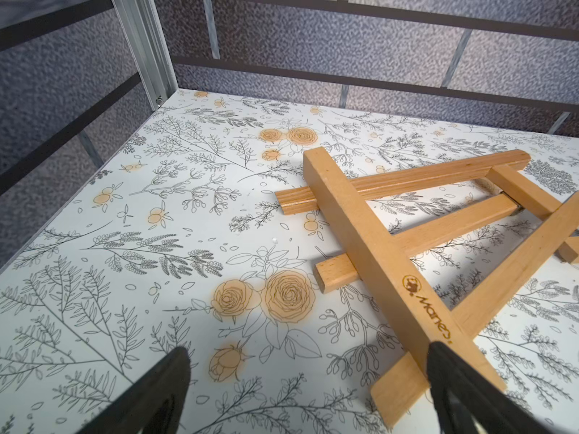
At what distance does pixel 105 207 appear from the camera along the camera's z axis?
23.2 cm

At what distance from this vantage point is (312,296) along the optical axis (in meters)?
0.184

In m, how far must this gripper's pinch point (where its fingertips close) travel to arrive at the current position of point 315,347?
0.075

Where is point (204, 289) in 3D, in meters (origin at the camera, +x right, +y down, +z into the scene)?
(-0.062, 0.050, 0.185)

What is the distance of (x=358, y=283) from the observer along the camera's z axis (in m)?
0.191

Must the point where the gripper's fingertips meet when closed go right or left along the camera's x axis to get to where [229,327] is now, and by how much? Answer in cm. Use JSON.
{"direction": "left", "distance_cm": 4.6}

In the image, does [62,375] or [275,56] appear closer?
[62,375]

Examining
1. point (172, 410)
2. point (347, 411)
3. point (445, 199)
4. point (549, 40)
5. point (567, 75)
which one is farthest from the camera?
point (567, 75)

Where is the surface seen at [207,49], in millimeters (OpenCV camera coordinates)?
(-119, -231, 367)

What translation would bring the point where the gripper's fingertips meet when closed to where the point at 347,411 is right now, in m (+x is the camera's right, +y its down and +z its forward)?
(0.028, 0.056, 0.045)

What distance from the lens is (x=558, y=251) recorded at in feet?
0.709

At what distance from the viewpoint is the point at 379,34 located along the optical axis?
0.323 meters

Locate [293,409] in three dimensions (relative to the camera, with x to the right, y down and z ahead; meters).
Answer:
(0.003, 0.104, 0.141)

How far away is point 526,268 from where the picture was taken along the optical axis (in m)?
0.172

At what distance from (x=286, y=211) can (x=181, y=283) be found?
10.0cm

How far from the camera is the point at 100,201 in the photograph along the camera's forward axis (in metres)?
0.236

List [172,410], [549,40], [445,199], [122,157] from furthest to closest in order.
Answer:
[549,40]
[122,157]
[445,199]
[172,410]

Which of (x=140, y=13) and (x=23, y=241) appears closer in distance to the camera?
(x=23, y=241)

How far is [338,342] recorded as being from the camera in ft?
0.538

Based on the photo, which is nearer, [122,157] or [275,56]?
[122,157]

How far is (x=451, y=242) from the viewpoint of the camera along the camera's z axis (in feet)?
0.720

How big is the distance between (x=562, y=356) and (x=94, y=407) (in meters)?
0.300

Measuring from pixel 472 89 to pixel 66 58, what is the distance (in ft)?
1.718

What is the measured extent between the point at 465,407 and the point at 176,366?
0.311 feet

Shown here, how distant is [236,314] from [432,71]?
0.398 metres

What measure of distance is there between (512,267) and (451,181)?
4.29 inches

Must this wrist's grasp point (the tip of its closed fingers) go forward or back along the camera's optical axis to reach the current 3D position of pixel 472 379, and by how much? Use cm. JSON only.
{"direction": "back", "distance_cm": 2.5}
